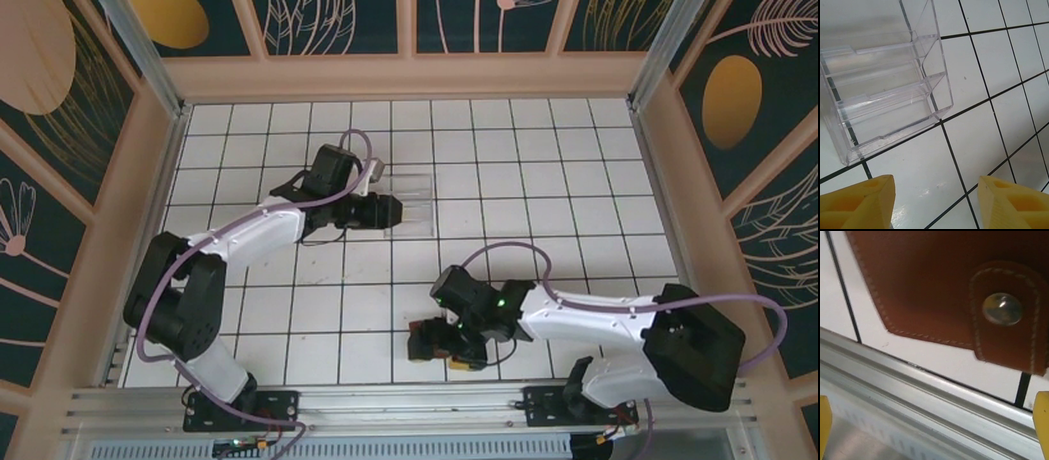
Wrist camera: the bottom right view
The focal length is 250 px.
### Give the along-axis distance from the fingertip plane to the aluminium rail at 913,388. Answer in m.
0.051 meters

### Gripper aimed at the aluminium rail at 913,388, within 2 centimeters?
no

